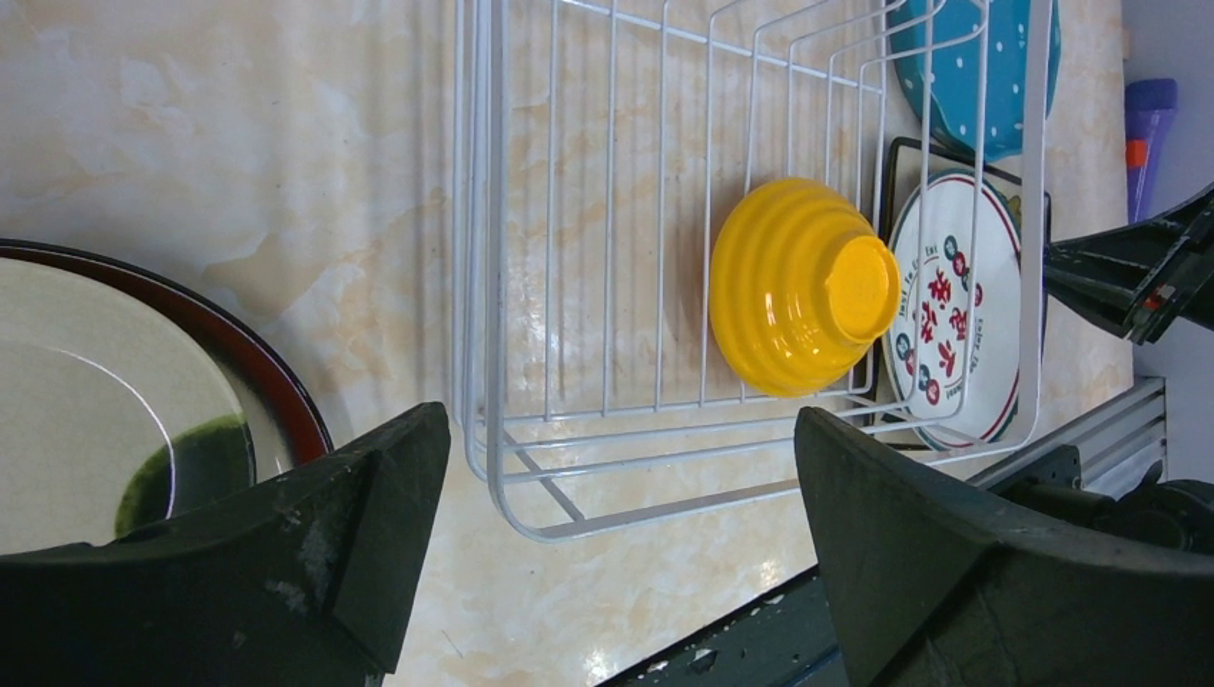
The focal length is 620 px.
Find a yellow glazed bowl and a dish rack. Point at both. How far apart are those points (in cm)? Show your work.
Yellow glazed bowl: at (802, 279), depth ~ 31.1 cm
Dish rack: at (643, 106), depth ~ 33.2 cm
Offset in the image plane ~ 12.4 cm
Depth offset = 33.2 - 31.1 = 2.1 cm
Straight-line distance = sqrt(offset in the image plane**2 + depth offset**2) = sqrt(12.4**2 + 2.1**2) = 12.6 cm
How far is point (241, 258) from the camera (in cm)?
24.3
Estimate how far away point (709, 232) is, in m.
0.350
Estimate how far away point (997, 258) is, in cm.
47.9
